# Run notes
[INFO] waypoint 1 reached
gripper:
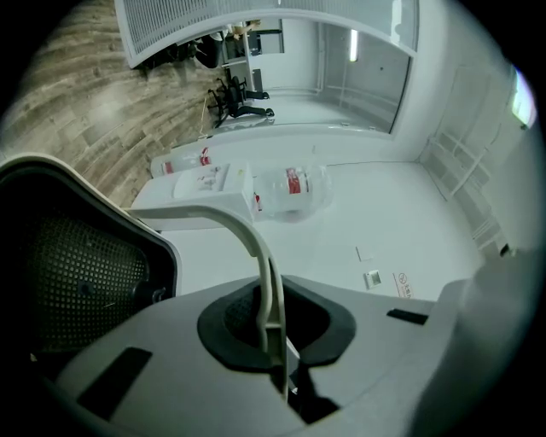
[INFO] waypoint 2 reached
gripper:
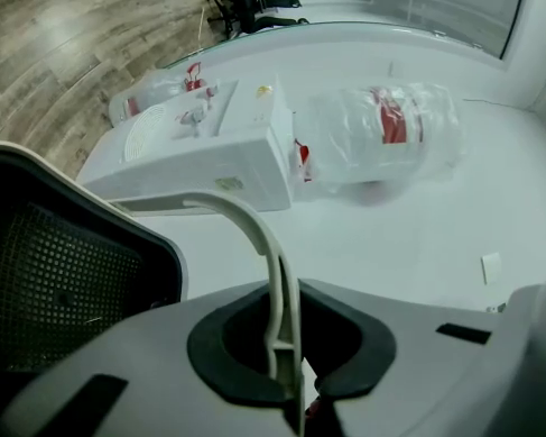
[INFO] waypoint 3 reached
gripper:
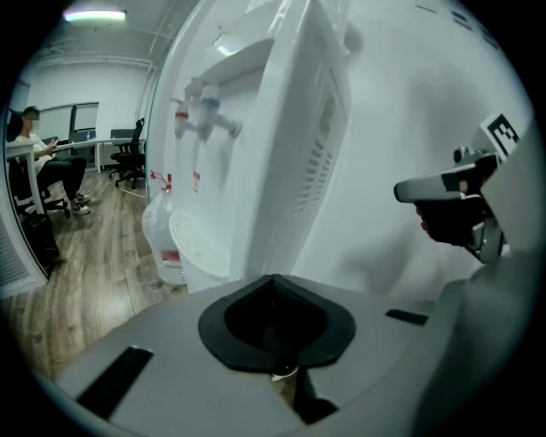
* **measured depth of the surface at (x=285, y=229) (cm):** 21.5
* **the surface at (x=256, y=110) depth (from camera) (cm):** 9.1
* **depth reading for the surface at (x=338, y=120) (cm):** 19.3
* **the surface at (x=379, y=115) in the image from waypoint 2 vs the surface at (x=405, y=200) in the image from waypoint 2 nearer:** surface at (x=379, y=115) in the image from waypoint 2
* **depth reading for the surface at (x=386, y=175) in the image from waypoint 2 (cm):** 34.6
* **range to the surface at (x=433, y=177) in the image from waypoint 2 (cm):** 40.3
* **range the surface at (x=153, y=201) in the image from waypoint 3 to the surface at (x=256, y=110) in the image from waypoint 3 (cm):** 48.8
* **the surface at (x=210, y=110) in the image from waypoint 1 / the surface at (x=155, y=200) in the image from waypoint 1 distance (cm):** 220.6
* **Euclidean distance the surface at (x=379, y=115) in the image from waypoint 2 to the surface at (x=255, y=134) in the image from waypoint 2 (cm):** 25.0
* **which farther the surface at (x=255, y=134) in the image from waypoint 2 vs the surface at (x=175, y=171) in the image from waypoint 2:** surface at (x=175, y=171) in the image from waypoint 2
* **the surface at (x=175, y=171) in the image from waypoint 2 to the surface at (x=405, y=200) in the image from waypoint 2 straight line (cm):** 60.6
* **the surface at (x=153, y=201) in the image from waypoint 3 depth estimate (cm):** 35.7
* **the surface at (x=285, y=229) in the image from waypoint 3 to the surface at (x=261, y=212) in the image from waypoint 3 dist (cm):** 9.2
